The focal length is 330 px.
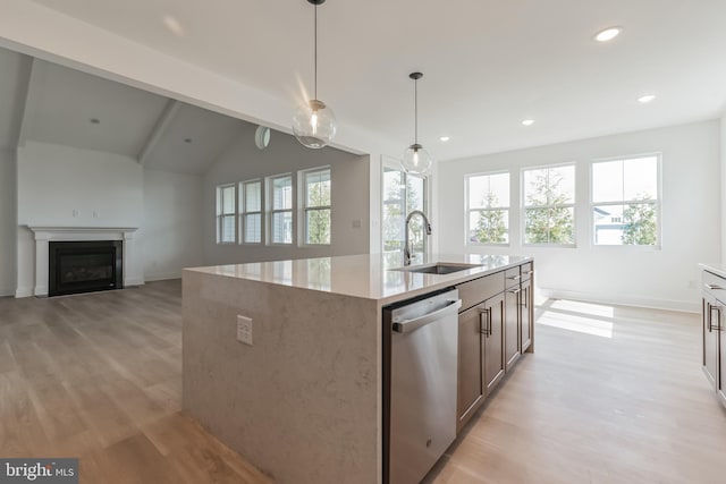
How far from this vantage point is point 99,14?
2418 millimetres

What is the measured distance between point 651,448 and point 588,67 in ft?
10.2

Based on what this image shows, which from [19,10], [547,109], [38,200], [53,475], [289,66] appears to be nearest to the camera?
[53,475]

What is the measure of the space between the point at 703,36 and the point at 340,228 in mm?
4560

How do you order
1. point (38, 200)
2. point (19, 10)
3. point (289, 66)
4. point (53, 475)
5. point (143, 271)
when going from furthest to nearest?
point (143, 271) > point (38, 200) > point (289, 66) > point (19, 10) > point (53, 475)

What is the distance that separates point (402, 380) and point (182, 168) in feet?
27.9

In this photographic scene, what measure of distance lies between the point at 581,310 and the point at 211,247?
7900 millimetres

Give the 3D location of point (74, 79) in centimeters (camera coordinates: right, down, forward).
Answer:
(-418, -235, 480)

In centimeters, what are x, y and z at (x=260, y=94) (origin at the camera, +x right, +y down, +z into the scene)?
(-115, -165, 371)

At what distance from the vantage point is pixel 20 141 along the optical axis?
5.53 metres

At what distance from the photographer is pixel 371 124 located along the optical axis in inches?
189

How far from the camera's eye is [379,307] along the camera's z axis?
1.09 metres

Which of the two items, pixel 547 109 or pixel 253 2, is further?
pixel 547 109

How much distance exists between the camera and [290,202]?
21.8ft

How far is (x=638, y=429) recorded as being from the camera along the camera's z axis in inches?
71.6

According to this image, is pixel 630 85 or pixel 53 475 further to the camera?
pixel 630 85

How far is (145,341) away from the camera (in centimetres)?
325

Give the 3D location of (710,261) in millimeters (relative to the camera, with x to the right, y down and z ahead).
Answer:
(4689, 260, 4469)

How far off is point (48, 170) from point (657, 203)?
1003 centimetres

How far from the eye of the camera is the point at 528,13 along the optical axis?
2.35 m

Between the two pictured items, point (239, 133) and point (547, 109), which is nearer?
point (547, 109)

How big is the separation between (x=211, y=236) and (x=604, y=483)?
862cm

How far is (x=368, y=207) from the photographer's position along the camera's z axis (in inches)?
209
